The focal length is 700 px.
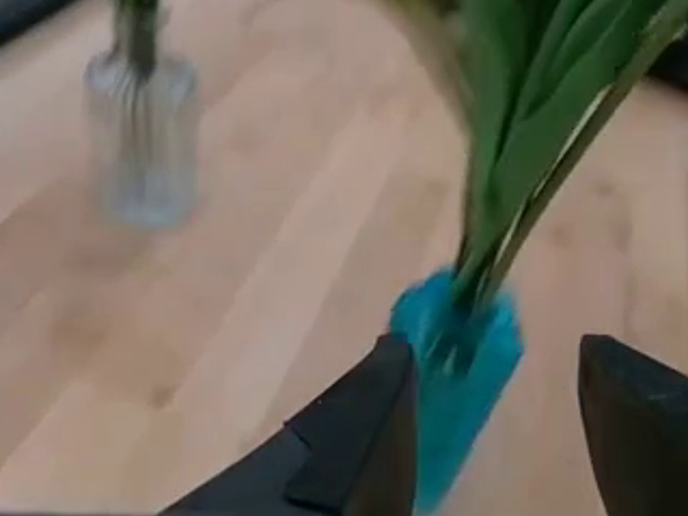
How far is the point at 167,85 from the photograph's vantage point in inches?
15.70

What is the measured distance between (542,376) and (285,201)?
0.206m

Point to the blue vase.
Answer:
(447, 378)

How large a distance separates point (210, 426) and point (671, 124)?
0.530m

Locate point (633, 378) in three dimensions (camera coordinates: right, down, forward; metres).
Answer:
(0.036, 0.015, 0.084)

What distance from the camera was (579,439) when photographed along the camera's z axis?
381 mm

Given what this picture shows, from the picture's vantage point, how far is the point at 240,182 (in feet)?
1.606

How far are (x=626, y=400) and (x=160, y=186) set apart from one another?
0.387 meters

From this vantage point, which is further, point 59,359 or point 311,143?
point 311,143

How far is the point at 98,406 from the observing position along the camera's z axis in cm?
35.8

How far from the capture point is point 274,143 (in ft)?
1.728

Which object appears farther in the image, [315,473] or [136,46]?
[136,46]

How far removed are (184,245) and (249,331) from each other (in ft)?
0.250

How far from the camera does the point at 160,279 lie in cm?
42.1

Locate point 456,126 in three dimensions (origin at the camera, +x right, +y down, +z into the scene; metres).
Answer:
(0.096, -0.111, 0.584)

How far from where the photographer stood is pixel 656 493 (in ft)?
0.243

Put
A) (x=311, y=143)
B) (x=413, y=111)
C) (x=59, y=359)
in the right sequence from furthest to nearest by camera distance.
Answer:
1. (x=413, y=111)
2. (x=311, y=143)
3. (x=59, y=359)

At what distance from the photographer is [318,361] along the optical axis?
1.295 feet
